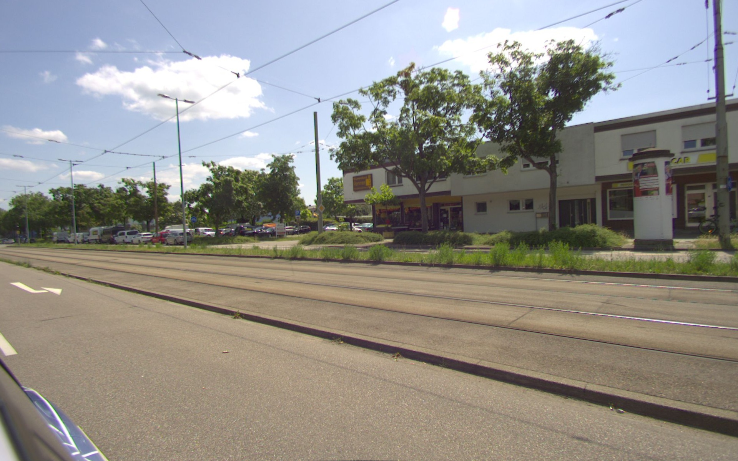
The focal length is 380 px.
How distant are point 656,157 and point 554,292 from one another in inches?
552

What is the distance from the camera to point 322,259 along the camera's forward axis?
1525 cm

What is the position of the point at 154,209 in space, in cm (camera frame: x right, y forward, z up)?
(-2927, 5369, 260)

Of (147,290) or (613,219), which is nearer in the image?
(147,290)

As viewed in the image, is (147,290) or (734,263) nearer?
(734,263)

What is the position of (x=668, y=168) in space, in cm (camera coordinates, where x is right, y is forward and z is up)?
(1322, 1660, 254)

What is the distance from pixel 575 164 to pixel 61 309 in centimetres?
2671

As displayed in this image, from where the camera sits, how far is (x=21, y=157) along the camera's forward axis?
21304 mm

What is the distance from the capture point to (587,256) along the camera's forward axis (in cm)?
999

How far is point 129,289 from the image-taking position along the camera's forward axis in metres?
10.5

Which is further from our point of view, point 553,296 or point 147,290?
point 147,290

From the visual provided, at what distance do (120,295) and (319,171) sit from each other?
23.0 meters

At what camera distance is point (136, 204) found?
180 feet

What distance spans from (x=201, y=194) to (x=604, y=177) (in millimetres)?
41066

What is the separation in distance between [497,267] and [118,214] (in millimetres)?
68355

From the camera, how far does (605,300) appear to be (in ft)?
20.5

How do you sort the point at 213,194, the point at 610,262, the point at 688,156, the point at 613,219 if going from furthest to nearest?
the point at 213,194
the point at 613,219
the point at 688,156
the point at 610,262

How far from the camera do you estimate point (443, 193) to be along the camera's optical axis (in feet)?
103

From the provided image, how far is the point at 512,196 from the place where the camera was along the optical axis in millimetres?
29440

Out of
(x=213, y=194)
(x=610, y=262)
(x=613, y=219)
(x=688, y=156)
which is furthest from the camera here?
(x=213, y=194)

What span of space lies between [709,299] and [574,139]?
2149 cm

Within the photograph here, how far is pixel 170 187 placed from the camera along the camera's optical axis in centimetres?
5931

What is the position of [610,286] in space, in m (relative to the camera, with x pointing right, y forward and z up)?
(4.79, 7.42, -1.07)
